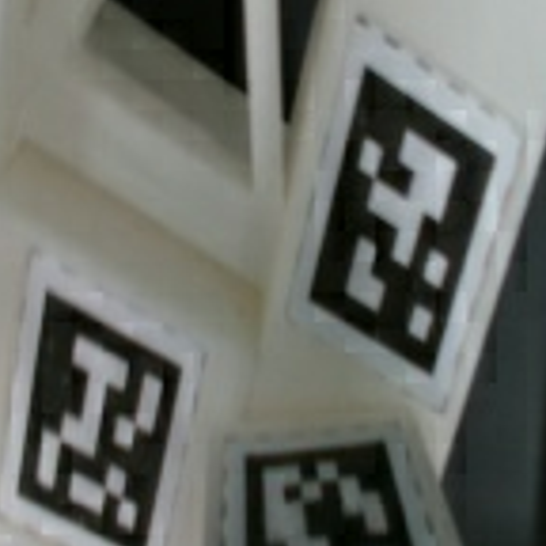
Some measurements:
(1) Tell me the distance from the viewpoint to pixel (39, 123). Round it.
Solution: 9 centimeters
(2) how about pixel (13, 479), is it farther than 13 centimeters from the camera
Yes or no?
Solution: no
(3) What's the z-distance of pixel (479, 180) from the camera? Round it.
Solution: 8 centimeters
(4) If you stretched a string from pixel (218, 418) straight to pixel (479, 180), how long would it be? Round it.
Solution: 4 centimeters
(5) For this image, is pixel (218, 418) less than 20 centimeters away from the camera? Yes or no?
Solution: yes
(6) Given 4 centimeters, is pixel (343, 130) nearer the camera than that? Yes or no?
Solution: no
